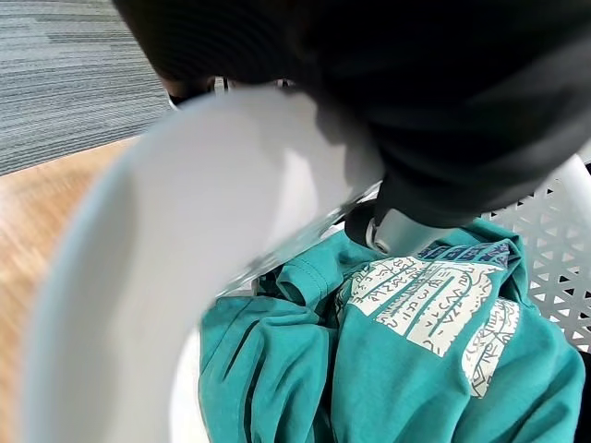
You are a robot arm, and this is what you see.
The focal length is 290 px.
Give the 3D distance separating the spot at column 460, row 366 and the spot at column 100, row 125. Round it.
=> Estimated: 83cm.
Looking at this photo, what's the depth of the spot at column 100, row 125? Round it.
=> About 67cm.
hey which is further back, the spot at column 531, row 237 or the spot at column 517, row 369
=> The spot at column 531, row 237 is farther.
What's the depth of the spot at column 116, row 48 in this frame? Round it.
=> That's 77cm.
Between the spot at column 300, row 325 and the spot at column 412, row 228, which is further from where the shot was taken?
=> It would be the spot at column 300, row 325.
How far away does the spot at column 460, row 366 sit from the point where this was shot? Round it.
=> About 13cm from the camera.
